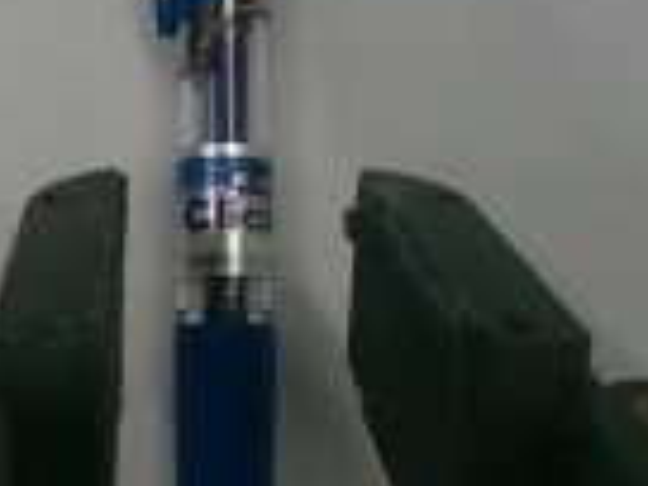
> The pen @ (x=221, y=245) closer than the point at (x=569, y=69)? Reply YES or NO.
YES
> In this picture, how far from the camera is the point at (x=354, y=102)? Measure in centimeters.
13.2 centimeters
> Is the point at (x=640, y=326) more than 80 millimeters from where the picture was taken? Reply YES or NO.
YES
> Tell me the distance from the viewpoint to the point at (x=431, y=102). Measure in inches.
5.2 inches
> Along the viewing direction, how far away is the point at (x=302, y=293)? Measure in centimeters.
12.5 centimeters
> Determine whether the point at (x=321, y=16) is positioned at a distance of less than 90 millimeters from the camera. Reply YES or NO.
NO
